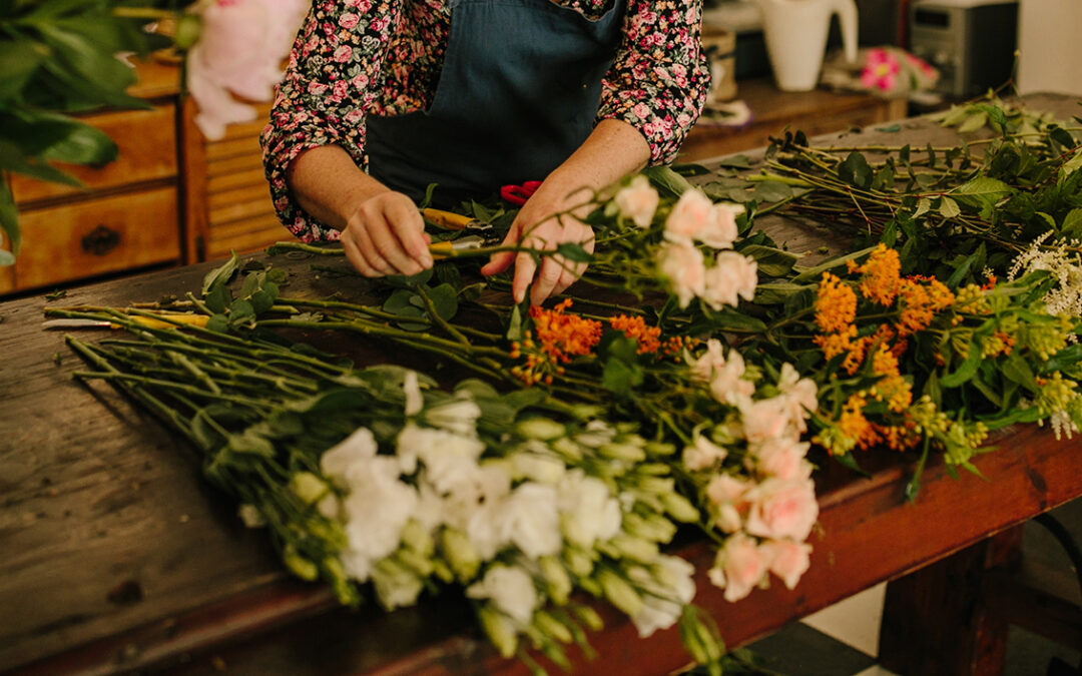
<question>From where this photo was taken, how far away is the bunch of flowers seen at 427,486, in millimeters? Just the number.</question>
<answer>1277</answer>
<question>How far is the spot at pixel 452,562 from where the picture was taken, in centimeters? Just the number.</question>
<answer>126.6</answer>
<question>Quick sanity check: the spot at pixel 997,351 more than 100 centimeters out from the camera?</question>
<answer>yes</answer>
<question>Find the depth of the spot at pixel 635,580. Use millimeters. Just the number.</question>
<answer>1289</answer>
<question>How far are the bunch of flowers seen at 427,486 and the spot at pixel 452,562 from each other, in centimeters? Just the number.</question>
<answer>6.4</answer>
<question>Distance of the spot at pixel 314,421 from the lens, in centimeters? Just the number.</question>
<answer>139.3</answer>
